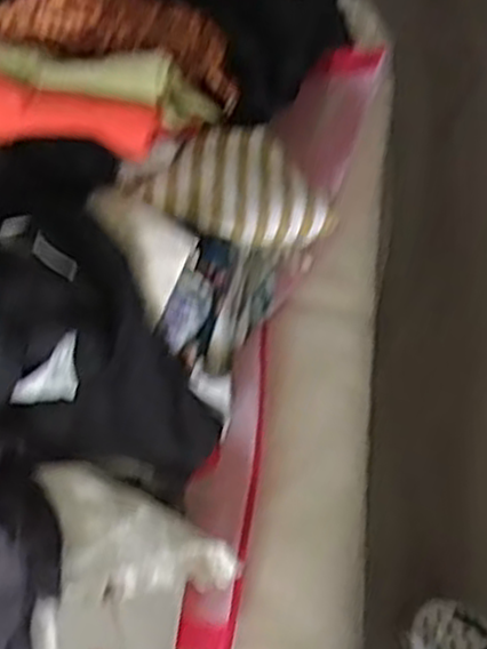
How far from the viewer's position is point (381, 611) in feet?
4.017

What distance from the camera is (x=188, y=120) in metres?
0.893

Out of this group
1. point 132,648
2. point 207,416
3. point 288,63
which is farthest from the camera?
point 288,63

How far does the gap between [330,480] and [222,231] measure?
27.9 centimetres

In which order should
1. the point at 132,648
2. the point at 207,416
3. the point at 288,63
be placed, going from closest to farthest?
the point at 132,648
the point at 207,416
the point at 288,63

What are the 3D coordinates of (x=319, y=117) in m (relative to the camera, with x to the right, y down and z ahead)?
(0.086, -0.237, 0.998)

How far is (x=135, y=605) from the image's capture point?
2.442ft

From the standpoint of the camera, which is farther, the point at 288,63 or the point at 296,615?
the point at 288,63

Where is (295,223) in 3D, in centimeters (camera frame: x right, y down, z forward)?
(5.1, -9.9, 85.6)

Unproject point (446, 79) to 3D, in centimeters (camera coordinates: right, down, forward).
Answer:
(49.6, -60.1, 216.5)

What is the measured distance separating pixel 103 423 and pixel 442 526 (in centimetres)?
68.0

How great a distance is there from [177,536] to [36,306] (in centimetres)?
24.6

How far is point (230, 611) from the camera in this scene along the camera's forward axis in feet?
2.652

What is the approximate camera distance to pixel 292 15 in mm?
1028

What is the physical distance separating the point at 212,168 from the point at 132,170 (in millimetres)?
82

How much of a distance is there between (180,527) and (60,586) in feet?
0.400

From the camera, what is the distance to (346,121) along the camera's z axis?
1008 mm

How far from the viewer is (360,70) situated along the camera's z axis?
3.355 feet

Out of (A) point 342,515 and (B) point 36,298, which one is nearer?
(B) point 36,298

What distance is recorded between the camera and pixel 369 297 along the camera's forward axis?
0.986m

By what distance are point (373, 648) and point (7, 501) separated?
67.5cm

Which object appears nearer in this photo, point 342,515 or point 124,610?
point 124,610

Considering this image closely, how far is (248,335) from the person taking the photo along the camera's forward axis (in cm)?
89.9
